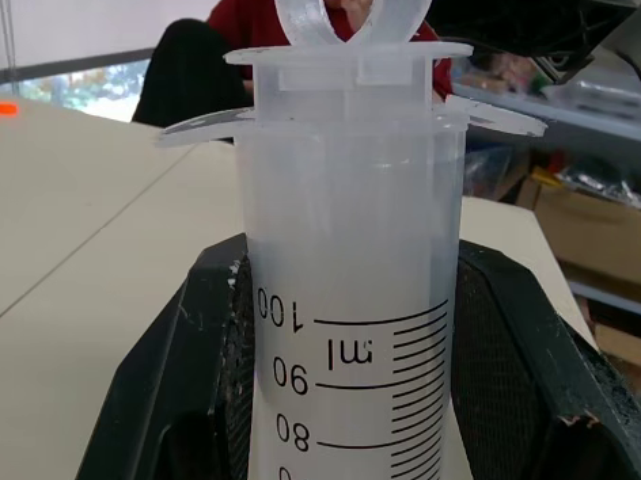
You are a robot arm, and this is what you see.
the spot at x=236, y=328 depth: 0.08m
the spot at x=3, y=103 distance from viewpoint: 0.63m
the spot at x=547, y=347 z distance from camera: 0.07m
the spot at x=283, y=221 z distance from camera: 0.08m
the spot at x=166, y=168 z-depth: 0.54m
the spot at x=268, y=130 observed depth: 0.08m
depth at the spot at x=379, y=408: 0.08m
